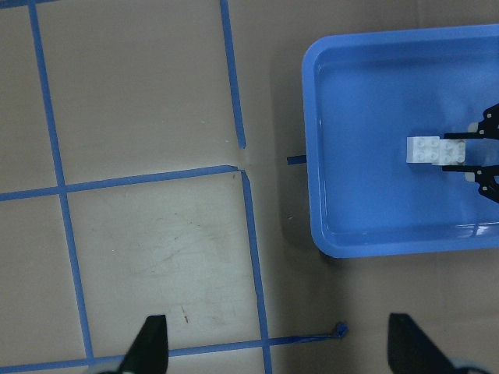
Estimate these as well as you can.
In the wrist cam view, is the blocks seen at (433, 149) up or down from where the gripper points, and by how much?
7.5 centimetres up
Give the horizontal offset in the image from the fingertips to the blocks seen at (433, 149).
20.9 centimetres right
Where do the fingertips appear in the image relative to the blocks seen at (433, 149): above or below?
below
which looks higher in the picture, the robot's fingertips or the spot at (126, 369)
the robot's fingertips
